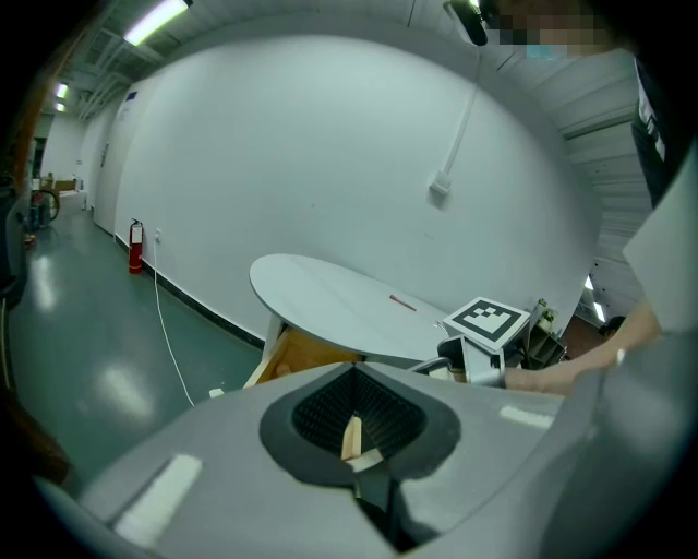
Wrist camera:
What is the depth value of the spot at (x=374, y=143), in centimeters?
The spot at (x=374, y=143) appears at a camera distance of 65.4 centimeters.
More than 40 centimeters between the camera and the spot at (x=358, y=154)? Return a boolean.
True
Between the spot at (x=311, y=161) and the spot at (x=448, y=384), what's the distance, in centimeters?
Going straight from the spot at (x=311, y=161) to the spot at (x=448, y=384) covers 92.3 centimeters.
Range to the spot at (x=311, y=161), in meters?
In camera coordinates, the spot at (x=311, y=161) has a depth of 0.689 meters.
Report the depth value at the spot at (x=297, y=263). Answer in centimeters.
The distance between the lens and the spot at (x=297, y=263) is 54.8 centimeters.
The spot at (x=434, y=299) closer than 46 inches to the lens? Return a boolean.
True
